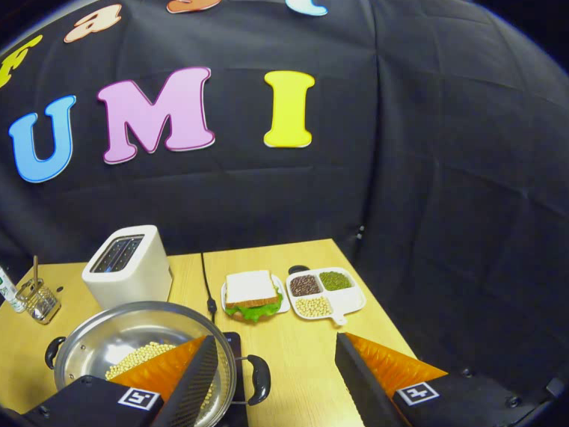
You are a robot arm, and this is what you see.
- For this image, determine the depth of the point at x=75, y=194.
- 22.4 inches.
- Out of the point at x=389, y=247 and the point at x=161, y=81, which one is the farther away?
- The point at x=389, y=247.
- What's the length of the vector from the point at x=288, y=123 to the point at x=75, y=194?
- 30.4 inches.
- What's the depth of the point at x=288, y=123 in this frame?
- 29.9 inches.
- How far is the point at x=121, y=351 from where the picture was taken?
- 9.7 inches.
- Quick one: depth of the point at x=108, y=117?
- 20.9 inches.
